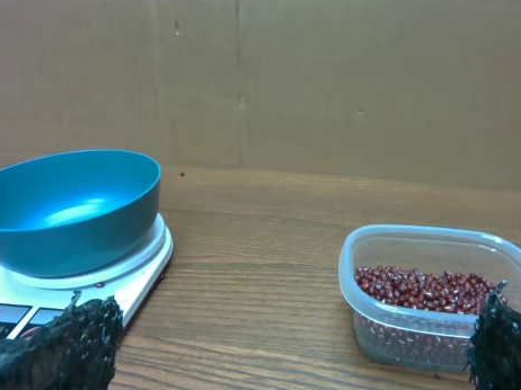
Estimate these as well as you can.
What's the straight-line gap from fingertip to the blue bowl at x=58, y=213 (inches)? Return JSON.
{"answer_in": 15.8}
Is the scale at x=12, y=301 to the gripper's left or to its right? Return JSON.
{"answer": "left"}
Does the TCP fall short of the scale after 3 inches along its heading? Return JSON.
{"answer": true}
